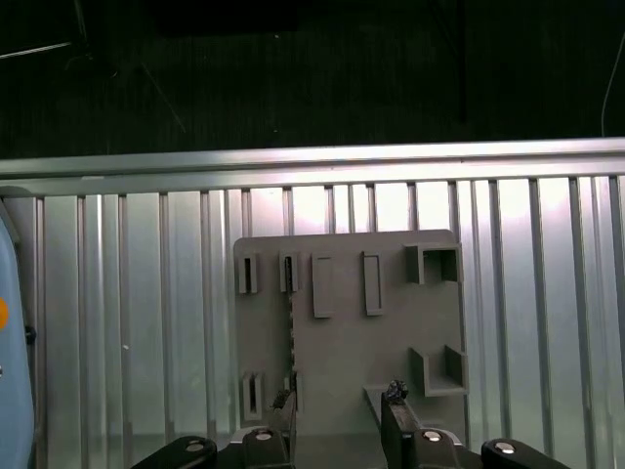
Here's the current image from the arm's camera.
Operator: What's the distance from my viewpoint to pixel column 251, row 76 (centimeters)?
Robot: 118.8 cm or so.
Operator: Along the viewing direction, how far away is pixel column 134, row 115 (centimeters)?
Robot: I'd say 118.5 cm.
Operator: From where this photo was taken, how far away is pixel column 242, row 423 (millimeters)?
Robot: Somewhere near 357 mm.
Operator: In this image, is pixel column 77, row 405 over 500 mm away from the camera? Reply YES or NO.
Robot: NO
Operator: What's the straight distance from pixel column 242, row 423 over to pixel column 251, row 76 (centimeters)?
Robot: Somewhere around 107.6 cm.
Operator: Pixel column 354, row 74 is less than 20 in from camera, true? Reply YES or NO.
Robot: NO
